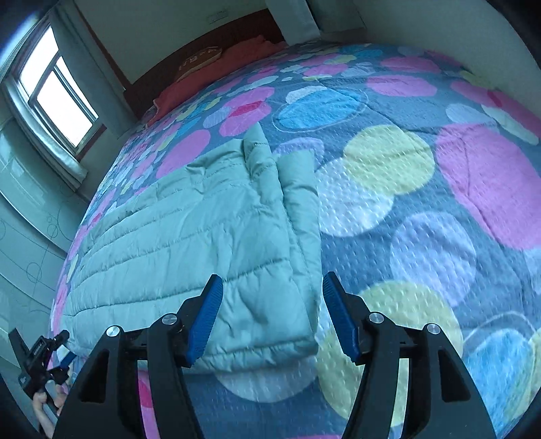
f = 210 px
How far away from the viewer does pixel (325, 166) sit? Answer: Approximately 21.2 cm.
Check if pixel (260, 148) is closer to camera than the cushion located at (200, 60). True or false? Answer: true
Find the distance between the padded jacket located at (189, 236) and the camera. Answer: 19.1 cm.
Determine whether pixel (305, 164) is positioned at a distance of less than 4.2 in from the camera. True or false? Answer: false
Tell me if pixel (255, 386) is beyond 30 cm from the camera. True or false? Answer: false
